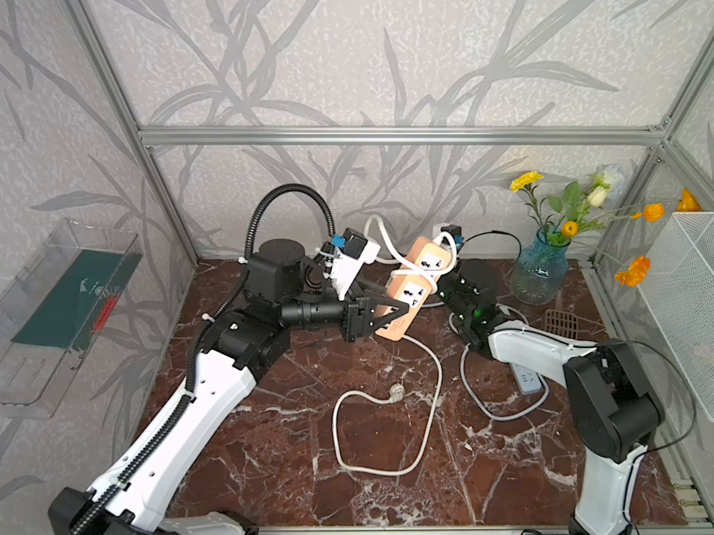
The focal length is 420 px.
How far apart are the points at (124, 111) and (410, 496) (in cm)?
98.7
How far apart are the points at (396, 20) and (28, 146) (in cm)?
67.7
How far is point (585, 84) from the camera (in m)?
0.895
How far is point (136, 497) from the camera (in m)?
0.394
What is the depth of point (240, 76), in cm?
88.0
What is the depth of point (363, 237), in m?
0.568
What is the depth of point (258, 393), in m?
0.963
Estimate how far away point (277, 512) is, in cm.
80.6
